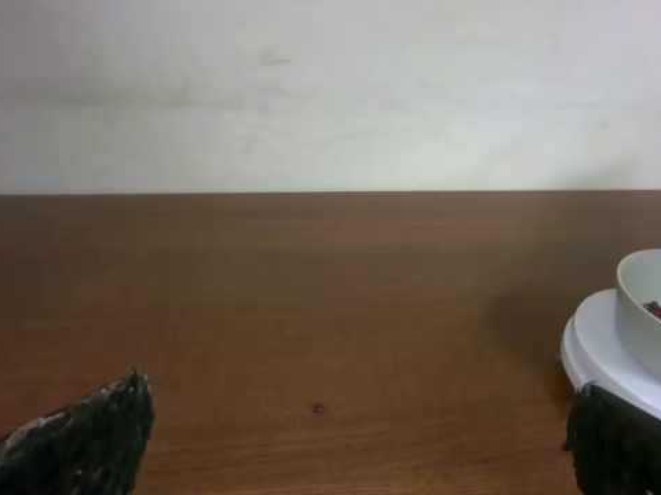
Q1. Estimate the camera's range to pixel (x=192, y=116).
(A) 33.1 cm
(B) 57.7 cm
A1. (B) 57.7 cm

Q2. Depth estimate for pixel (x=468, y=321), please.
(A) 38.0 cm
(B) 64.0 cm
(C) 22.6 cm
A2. (A) 38.0 cm

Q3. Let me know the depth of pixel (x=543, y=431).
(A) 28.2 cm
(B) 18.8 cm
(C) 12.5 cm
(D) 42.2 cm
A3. (A) 28.2 cm

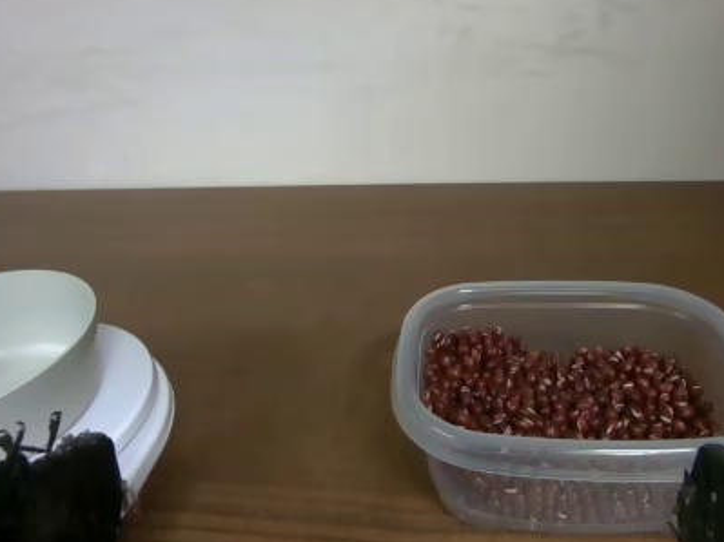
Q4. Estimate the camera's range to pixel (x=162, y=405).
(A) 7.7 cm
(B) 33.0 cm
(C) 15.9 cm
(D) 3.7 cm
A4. (B) 33.0 cm

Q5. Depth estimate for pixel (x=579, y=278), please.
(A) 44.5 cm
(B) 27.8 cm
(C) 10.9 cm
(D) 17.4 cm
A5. (A) 44.5 cm

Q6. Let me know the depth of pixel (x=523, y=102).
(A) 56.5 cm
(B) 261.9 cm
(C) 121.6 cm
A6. (A) 56.5 cm

